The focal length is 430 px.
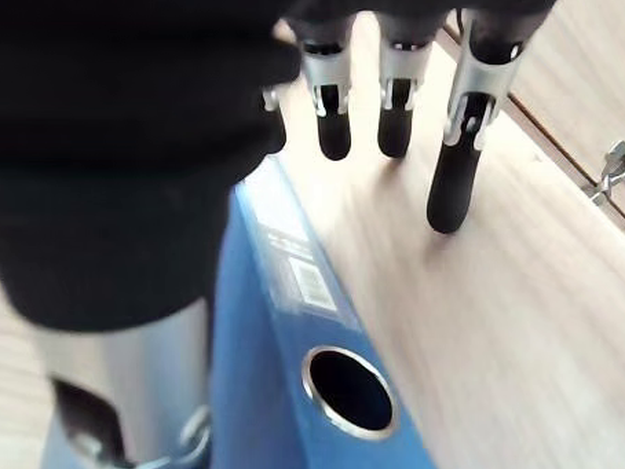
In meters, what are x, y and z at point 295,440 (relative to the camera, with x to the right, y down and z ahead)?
(-0.003, 0.037, 0.076)

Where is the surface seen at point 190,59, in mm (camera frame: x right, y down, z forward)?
(-14, -20, 51)

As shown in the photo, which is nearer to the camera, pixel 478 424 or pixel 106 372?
pixel 106 372

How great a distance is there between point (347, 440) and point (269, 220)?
0.075 meters

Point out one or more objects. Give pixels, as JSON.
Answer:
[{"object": "wooden cabinet", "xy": [611, 333]}]

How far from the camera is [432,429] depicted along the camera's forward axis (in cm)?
9.4

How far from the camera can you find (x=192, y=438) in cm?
7.4

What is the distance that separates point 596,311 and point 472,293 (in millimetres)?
28

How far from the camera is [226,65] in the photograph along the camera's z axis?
5.4 cm

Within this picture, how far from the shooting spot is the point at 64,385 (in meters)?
0.066

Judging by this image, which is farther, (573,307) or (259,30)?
(573,307)

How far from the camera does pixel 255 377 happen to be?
93mm

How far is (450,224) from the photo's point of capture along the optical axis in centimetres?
13.3

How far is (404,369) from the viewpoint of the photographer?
0.348ft

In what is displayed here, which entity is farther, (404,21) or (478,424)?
(404,21)

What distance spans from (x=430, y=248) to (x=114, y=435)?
9.8cm

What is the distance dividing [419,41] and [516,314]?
0.085 m

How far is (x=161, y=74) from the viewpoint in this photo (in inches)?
1.96
